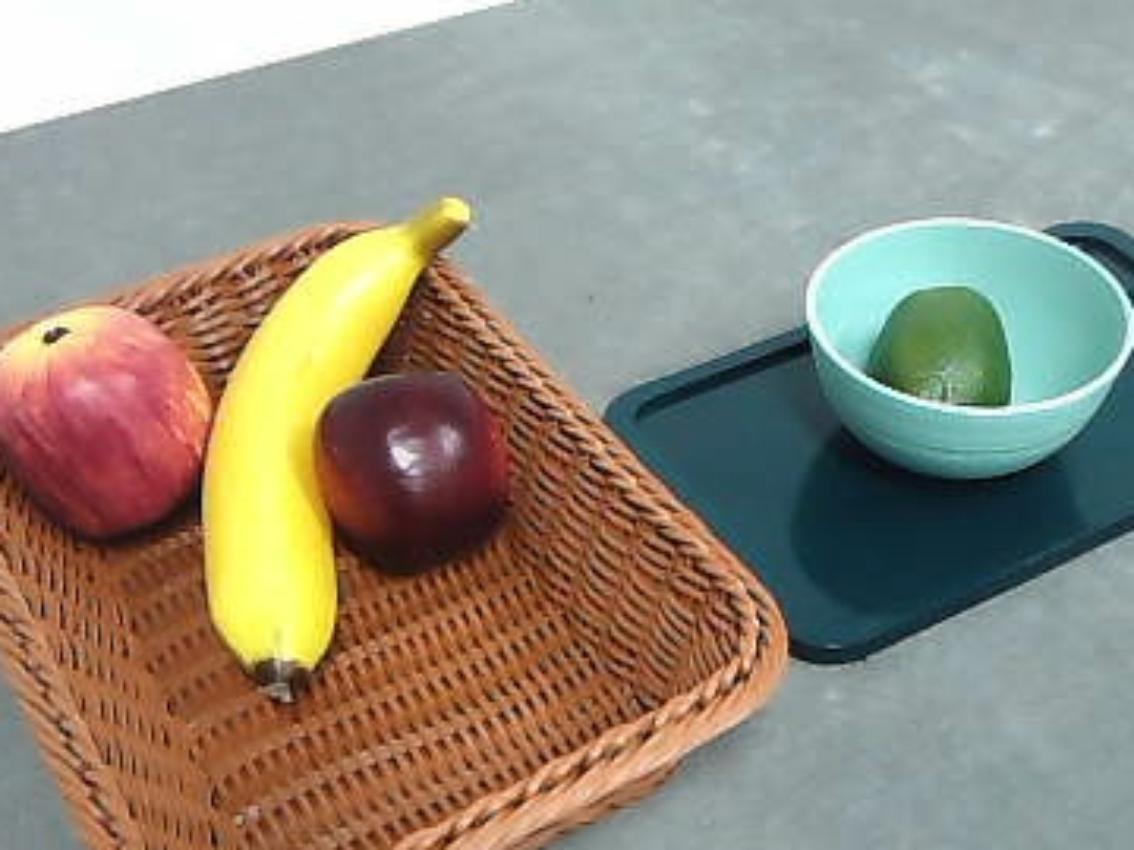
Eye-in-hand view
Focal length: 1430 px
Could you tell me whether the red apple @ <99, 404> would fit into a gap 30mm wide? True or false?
false
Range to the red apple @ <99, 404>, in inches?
The distance between the lens and the red apple @ <99, 404> is 18.6in.
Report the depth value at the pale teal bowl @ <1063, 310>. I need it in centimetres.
From the lens, the pale teal bowl @ <1063, 310> is about 55.5cm away.
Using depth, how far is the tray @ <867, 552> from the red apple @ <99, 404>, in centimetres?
The 3D distance between the tray @ <867, 552> and the red apple @ <99, 404> comes to 26.8cm.
